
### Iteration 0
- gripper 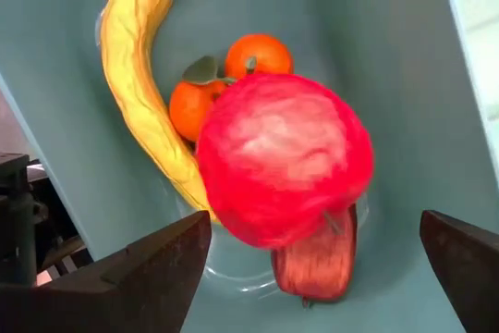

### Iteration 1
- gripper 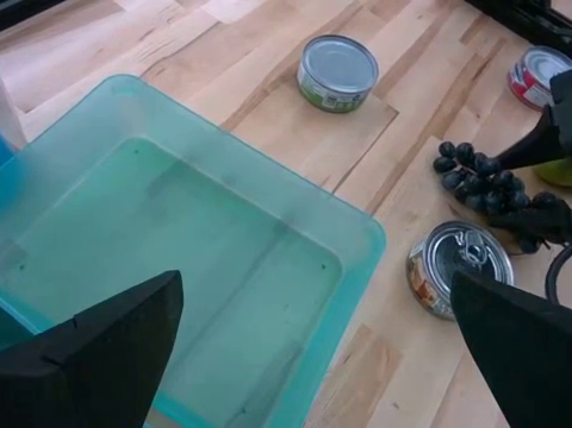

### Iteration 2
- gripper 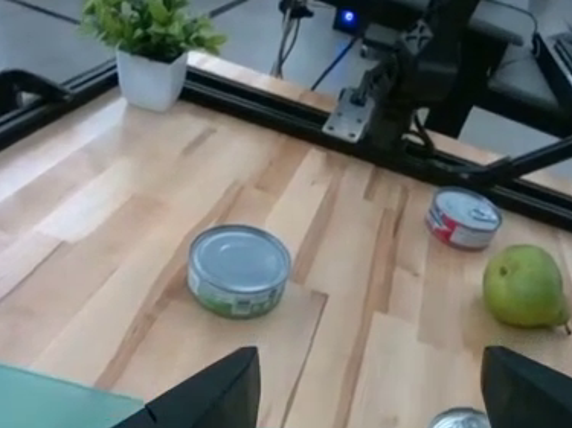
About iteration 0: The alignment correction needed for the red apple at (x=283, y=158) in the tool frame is 1.3 cm left and 2.2 cm up.
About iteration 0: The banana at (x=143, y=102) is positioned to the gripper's left.
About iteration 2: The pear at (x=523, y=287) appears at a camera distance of 45.6 cm.
